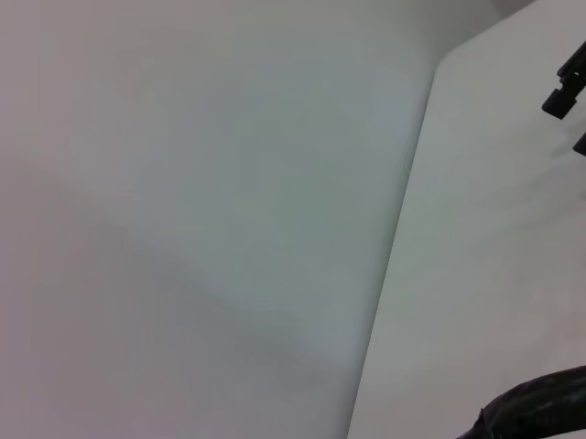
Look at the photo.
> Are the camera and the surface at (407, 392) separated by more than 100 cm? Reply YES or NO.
NO
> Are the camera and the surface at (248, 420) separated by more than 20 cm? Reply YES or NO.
YES
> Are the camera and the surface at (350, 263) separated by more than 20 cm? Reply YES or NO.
YES
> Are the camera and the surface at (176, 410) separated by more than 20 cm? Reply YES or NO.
YES
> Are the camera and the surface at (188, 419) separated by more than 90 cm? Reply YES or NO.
NO
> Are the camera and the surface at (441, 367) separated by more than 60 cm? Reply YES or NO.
NO
